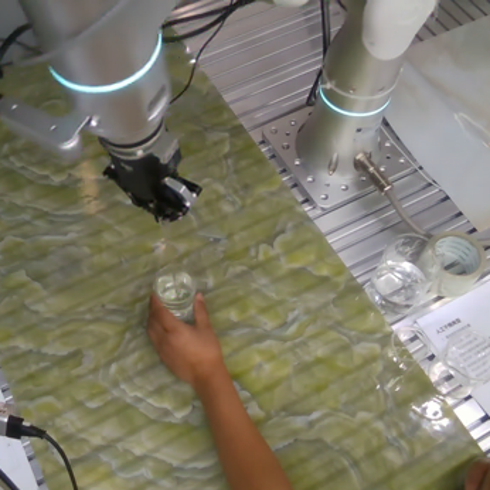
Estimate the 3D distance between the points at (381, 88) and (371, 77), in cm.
3.9
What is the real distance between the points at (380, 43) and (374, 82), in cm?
8.7
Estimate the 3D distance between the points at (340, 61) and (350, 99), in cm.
7.2
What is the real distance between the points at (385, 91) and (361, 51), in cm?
11.1
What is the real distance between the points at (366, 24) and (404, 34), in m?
0.070
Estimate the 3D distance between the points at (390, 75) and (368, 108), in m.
0.069
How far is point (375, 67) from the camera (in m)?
1.021
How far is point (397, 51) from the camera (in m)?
1.005
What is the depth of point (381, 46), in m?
0.980
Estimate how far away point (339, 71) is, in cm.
105.8
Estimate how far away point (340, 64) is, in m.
1.047
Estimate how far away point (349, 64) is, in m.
1.033
